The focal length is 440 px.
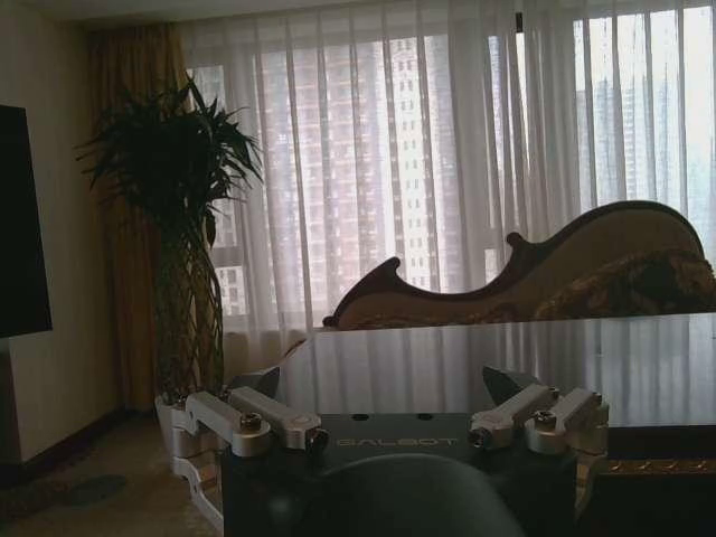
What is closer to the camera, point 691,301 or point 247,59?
point 691,301

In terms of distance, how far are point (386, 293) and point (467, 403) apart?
5.329 feet

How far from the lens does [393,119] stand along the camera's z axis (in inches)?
101.21

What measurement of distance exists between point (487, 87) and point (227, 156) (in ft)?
4.955

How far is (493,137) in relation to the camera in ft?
8.343

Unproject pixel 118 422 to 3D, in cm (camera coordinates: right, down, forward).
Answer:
(-143.1, 88.4, 259.2)

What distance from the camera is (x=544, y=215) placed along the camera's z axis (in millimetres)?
2561

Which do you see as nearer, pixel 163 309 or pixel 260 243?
pixel 163 309

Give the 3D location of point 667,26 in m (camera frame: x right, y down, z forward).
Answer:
(1.730, -1.388, 2.454)

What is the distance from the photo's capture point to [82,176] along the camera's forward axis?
2.437 meters

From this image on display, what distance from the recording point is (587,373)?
0.471m

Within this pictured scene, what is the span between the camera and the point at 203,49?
2.628 m

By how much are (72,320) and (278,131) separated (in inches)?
60.82

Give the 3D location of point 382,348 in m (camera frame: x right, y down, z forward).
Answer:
(0.032, 0.106, 0.624)

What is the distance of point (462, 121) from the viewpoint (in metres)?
2.548

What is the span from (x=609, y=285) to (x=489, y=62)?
152.0 centimetres

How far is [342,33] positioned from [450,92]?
28.24 inches

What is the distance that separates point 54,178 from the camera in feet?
7.388

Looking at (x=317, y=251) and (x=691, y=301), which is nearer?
(x=691, y=301)

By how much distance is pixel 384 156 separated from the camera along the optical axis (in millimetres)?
2587

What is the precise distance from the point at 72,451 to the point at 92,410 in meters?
0.252
